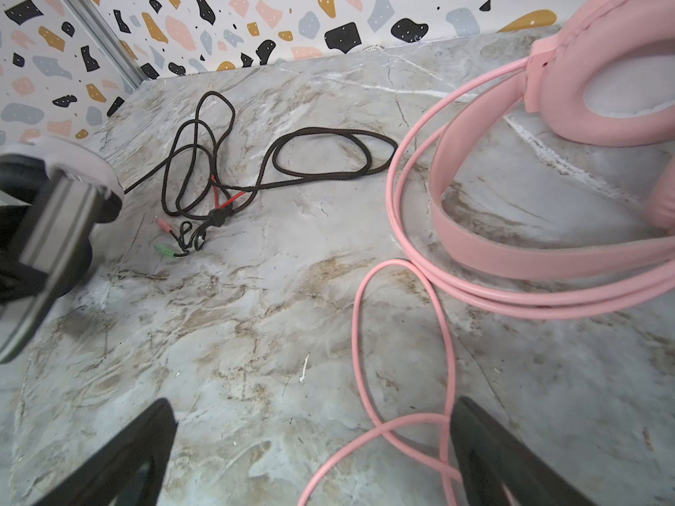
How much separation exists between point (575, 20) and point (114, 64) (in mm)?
815

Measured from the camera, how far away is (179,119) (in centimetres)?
45.8

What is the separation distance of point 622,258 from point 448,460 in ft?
0.419

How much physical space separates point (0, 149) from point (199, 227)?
52.3cm

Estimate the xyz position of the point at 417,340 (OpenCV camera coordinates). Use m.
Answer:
(0.052, 0.054, 0.193)

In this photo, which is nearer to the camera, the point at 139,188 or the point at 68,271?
the point at 68,271

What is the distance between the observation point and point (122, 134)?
1.629ft

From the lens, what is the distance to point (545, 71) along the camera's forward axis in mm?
208

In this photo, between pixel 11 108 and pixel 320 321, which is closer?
pixel 320 321

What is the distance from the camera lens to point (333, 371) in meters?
0.196

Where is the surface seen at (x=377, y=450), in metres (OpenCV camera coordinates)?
(0.022, 0.107, 0.168)

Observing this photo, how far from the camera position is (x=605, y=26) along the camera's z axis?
17.6 centimetres

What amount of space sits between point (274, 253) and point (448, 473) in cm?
19.1

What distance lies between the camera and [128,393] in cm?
22.5

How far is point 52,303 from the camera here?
0.191 metres

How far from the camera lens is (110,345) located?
0.255 meters

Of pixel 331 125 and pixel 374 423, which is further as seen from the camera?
pixel 331 125

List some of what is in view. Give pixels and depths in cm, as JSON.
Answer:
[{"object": "green jack plug", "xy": [164, 250], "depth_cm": 29.6}]
